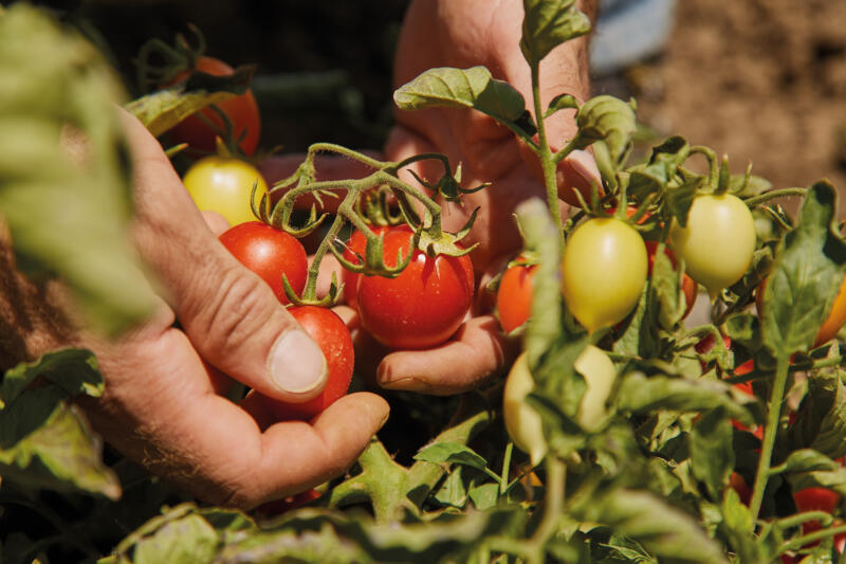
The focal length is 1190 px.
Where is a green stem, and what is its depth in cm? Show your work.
Pixel: (547, 156)
Endpoints: (532, 65), (562, 249)
Apparent span = √((562 - 532)² + (249 - 65)²) = 186 px
Physical span ≈ 6.1 cm
Distance = focal length · physical span / apparent span = 1190 · 6.1 / 186 = 39.0 cm
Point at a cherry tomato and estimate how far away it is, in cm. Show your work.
Pixel: (416, 296)
Endpoints: (363, 326), (472, 265)
Apparent span = √((472 - 363)² + (326 - 265)²) = 125 px
Physical span ≈ 4.6 cm
Distance = focal length · physical span / apparent span = 1190 · 4.6 / 125 = 43.8 cm
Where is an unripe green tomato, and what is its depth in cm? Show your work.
Pixel: (603, 272)
Endpoints: (591, 332), (611, 218)
Apparent span = √((611 - 591)² + (332 - 218)²) = 116 px
Physical span ≈ 3.6 cm
Distance = focal length · physical span / apparent span = 1190 · 3.6 / 116 = 36.9 cm
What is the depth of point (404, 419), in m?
0.496
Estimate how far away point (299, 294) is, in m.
0.453
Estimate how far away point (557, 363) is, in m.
0.320
